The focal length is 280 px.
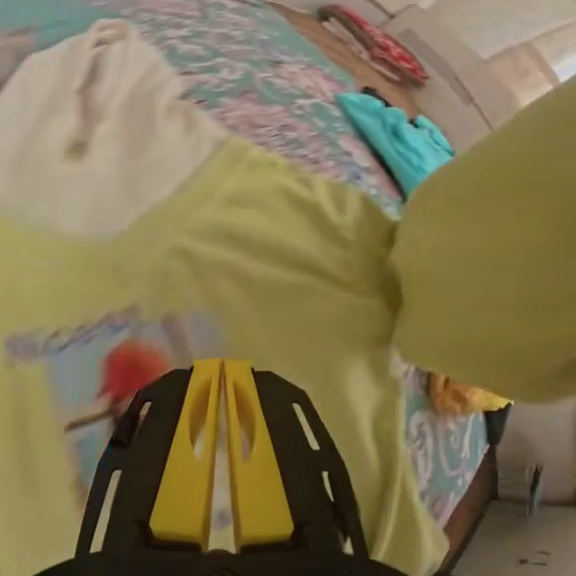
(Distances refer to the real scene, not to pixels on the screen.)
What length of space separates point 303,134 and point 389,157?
22.8 cm

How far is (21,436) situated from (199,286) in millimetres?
176

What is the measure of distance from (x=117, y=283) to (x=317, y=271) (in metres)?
0.197

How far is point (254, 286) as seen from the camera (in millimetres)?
254

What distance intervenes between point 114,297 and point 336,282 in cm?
22.5

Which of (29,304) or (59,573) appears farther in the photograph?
(29,304)

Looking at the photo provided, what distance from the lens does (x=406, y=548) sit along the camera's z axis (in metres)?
0.222

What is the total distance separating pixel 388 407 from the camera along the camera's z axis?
0.985ft

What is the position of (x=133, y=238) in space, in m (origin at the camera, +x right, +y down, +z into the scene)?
(-0.123, -0.047, 0.212)

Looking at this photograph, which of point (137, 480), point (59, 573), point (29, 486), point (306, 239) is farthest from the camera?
point (306, 239)

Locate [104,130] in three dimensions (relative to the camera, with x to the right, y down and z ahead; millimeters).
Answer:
(-173, -177, 237)

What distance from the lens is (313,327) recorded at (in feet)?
0.904

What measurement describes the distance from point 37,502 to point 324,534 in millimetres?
183

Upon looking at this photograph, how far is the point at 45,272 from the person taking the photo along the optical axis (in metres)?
0.162

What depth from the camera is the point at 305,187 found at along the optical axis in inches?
14.28

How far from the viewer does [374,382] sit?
0.302 m

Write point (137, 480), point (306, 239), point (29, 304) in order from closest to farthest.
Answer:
point (137, 480), point (29, 304), point (306, 239)

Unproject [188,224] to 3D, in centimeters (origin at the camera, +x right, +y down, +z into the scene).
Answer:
(-8.7, -6.1, 24.7)

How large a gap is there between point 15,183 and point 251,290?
23.8 cm

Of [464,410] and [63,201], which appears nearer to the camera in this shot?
[63,201]

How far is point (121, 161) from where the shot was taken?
0.234 metres

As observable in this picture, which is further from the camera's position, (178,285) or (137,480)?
(178,285)

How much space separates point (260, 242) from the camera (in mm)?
280
